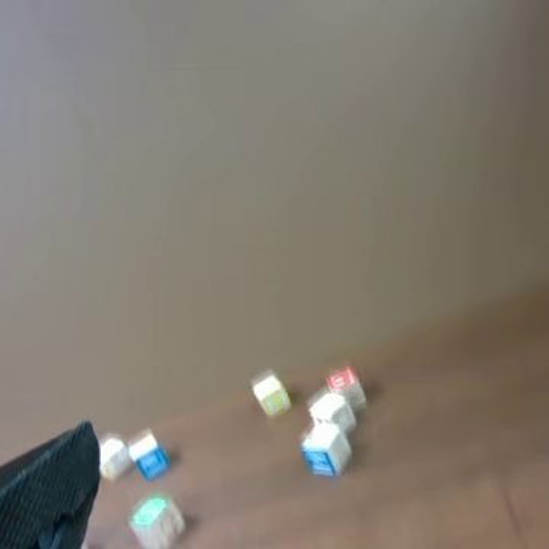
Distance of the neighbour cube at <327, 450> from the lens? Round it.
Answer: Approx. 44 cm.
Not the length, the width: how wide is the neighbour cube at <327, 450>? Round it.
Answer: Approx. 4 cm.
